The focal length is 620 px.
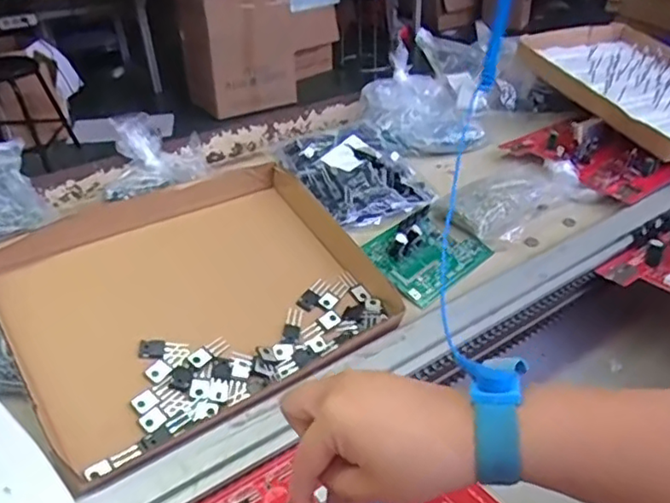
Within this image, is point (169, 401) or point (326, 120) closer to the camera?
point (169, 401)

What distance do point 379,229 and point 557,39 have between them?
0.538 meters

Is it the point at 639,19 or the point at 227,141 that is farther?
the point at 639,19

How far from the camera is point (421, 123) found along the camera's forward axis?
0.918 m

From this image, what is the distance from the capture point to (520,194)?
75.5 centimetres

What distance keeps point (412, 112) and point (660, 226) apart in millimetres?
386

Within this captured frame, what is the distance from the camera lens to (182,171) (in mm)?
773

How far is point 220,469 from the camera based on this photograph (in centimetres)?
44.2

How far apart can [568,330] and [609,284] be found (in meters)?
0.076

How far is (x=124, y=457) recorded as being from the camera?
0.466m

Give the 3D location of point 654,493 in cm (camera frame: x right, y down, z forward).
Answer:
(14.6, 11.1, 28.3)

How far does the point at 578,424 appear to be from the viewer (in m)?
0.296

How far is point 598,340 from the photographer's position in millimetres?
692

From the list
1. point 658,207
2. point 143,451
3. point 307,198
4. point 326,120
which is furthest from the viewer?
point 326,120

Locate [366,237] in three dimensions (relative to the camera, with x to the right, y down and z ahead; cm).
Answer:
(3.8, -1.7, 74.6)

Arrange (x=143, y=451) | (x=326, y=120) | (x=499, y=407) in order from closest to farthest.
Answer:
(x=499, y=407), (x=143, y=451), (x=326, y=120)

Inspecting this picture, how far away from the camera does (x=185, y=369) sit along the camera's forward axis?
0.518m

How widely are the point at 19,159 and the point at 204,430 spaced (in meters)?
0.429

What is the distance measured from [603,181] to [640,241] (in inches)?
5.20

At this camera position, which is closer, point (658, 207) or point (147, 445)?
point (147, 445)

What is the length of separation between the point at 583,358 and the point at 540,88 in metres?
0.504

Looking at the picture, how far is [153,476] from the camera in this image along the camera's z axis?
0.434 m

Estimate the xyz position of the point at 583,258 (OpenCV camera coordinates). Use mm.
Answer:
(271, 8, 674)
